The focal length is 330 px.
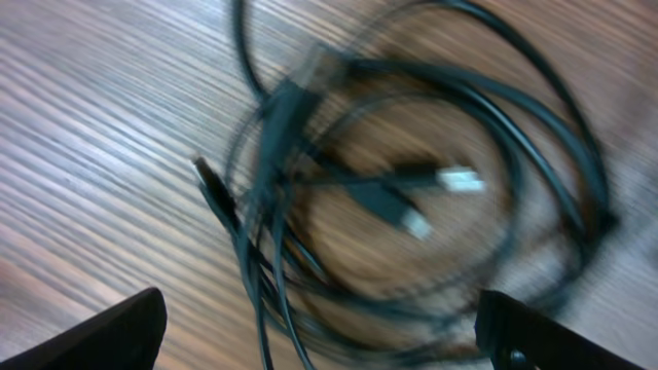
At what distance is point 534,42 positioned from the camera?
0.104m

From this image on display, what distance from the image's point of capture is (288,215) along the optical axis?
13.7cm

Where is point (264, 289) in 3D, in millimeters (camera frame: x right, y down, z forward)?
(-27, 47, 150)

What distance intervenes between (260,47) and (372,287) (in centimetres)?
10.5

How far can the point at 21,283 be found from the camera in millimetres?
185

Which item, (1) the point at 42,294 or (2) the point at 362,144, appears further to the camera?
(1) the point at 42,294

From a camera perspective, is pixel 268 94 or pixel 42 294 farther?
pixel 42 294

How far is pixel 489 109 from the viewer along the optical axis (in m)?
0.111

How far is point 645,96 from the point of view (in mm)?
103

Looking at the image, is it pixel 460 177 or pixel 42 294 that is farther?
pixel 42 294

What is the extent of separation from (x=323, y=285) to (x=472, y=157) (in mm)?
80

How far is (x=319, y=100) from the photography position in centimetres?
12.2

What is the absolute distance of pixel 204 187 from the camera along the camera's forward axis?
14.2 centimetres

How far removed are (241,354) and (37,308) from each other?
124 millimetres

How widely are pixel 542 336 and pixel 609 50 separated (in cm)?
9.0

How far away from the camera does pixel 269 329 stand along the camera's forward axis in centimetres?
16.0

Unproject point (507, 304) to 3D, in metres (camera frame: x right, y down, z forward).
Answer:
(0.046, 0.030, 0.083)
